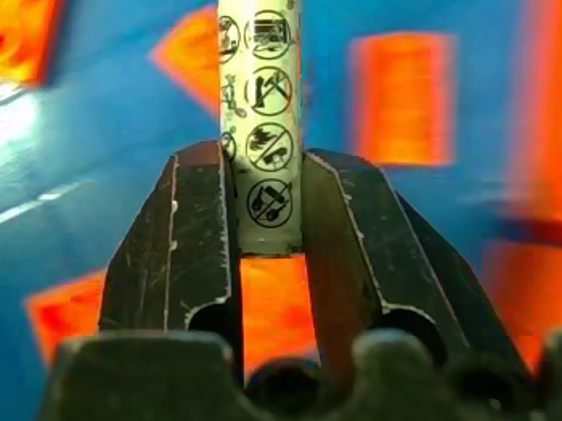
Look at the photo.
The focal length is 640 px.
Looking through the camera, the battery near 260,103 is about 4 in away.
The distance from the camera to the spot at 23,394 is 6 in.
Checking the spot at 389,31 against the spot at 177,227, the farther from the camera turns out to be the spot at 389,31.
